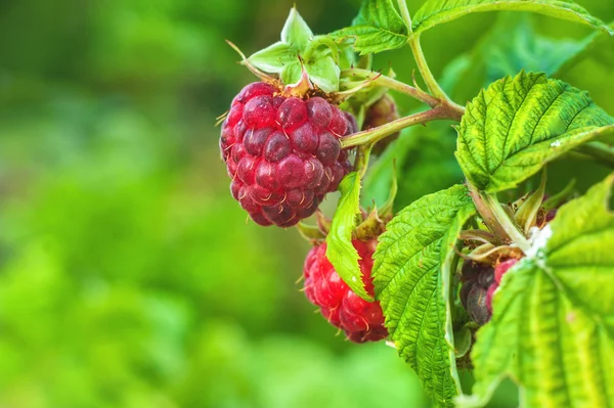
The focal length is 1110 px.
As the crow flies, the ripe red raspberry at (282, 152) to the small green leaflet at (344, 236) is 16 millimetres.
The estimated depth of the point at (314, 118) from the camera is 164 millimetres.
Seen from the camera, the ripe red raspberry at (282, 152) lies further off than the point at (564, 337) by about 23 millimetres.
